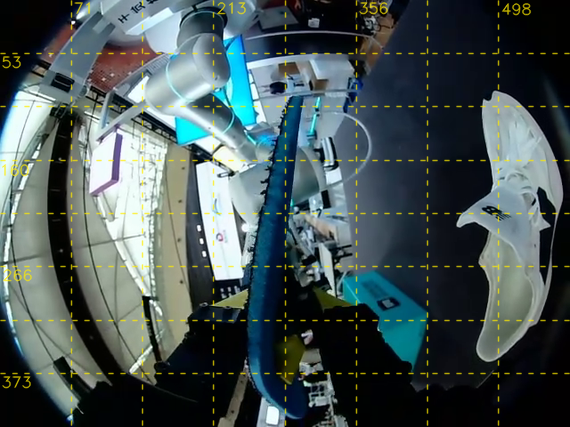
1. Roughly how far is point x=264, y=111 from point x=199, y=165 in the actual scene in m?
3.62
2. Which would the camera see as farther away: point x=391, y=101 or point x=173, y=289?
point x=173, y=289
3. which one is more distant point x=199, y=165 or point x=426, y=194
point x=199, y=165
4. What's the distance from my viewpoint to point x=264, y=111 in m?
3.80
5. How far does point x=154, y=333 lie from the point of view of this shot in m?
3.91
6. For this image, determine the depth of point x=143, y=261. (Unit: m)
4.28
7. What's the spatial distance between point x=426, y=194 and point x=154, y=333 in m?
6.58
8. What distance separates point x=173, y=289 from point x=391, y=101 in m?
6.39
